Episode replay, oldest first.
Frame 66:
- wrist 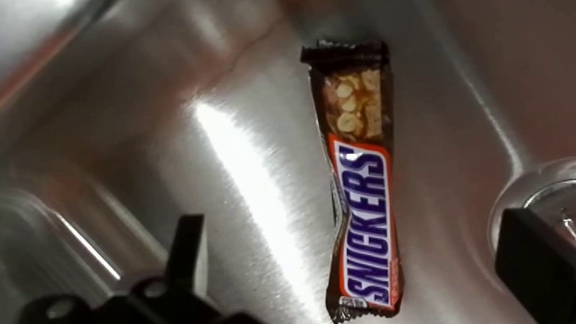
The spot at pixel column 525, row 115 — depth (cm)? 23.5 cm
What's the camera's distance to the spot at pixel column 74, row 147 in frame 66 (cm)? 23.6 cm
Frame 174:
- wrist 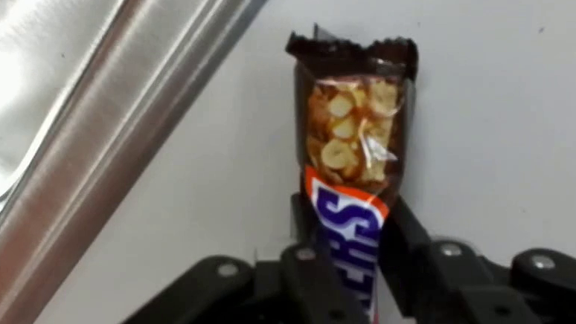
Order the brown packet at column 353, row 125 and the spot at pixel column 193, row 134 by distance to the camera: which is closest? The brown packet at column 353, row 125
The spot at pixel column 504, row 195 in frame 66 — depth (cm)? 24.9 cm
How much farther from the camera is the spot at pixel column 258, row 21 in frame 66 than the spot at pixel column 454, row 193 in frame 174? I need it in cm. 5.5 cm
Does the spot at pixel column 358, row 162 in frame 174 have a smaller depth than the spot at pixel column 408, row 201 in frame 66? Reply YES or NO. YES
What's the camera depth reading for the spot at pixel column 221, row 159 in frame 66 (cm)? 25.3 cm
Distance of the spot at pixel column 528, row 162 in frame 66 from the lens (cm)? 24.3 cm
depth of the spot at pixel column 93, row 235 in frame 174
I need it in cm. 20.6 cm
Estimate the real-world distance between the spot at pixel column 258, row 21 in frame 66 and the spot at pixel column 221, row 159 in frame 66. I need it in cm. 6.5 cm
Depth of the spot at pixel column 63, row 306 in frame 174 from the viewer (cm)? 22.3 cm
